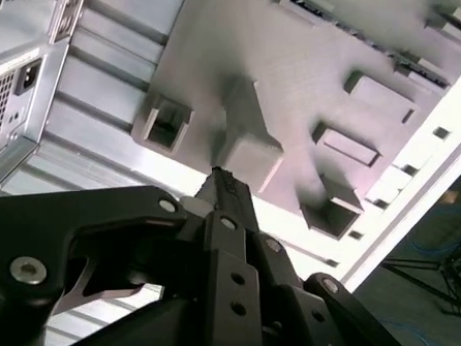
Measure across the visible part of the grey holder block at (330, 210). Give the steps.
True size ≈ 4.5 cm
Opposite edges: (317, 229), (347, 187)
Apparent size = √((347 − 317)² + (229 − 187)²) = 52 px
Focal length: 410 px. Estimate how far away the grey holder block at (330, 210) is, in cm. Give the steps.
Distance = focal length × true size / apparent size = 410 × 4.5 / 52 = 35.5 cm
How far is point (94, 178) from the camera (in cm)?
38.3
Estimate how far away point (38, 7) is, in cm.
22.3
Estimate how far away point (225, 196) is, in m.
0.150
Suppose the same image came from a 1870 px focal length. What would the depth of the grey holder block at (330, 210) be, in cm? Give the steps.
Distance = focal length × true size / apparent size = 1870 × 4.5 / 52 = 161.8 cm
